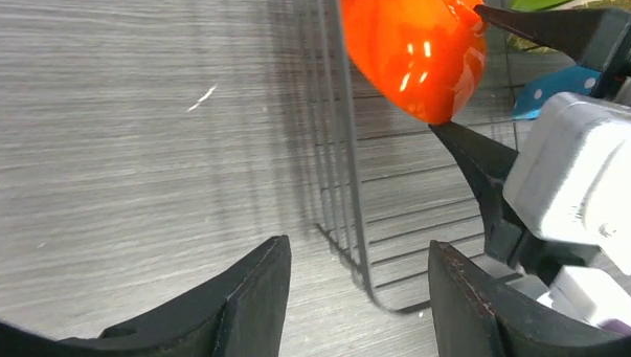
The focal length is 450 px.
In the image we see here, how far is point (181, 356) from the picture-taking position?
62mm

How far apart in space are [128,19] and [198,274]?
6.55 inches

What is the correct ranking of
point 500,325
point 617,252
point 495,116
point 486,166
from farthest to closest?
1. point 495,116
2. point 486,166
3. point 617,252
4. point 500,325

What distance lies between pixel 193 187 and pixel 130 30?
0.340ft

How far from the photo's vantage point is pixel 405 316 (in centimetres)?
36.7

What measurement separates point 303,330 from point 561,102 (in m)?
0.26

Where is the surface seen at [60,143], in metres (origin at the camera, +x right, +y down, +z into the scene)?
(-0.147, -0.020, 0.280)

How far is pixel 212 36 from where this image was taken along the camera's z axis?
31.2 cm

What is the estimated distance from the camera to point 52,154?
278 mm

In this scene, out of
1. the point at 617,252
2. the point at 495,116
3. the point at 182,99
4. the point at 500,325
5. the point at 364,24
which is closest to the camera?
the point at 500,325

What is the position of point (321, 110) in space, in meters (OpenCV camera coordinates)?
(0.006, -0.050, 0.336)

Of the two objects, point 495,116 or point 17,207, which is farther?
point 495,116

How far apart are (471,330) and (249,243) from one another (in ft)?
0.82

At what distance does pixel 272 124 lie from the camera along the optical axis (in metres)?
0.33

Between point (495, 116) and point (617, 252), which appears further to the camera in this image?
point (495, 116)

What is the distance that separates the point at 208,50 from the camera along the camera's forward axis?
31.1 centimetres

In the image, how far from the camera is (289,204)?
0.33 metres

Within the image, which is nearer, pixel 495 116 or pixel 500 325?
pixel 500 325

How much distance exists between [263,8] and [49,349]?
312 millimetres

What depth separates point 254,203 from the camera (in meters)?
0.32

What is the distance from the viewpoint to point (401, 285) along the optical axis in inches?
14.36

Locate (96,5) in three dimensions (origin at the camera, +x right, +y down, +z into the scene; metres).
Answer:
(-0.130, -0.103, 0.287)

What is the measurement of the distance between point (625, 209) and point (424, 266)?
0.26 m
